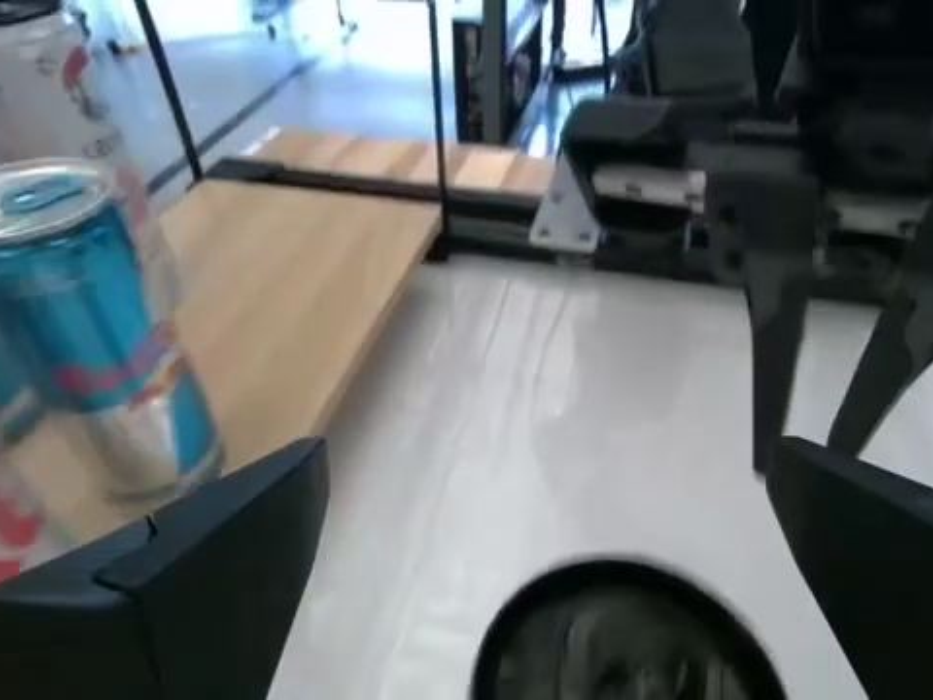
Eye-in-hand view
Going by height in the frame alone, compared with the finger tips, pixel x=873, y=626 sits lower.
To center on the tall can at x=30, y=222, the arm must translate left.
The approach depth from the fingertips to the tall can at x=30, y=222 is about 8.5cm.
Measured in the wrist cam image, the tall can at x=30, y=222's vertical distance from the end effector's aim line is 3.0cm up.
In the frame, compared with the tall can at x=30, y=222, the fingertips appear lower.
